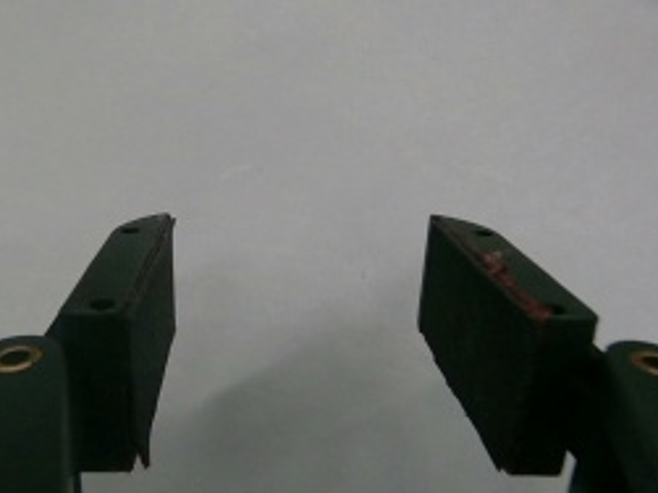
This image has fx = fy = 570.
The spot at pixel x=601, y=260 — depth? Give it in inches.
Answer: 5.8 in
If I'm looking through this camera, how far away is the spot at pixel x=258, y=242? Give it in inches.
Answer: 5.8 in
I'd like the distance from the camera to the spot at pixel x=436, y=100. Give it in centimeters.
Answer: 18.4 cm
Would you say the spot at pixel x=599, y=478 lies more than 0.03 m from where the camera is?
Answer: Yes
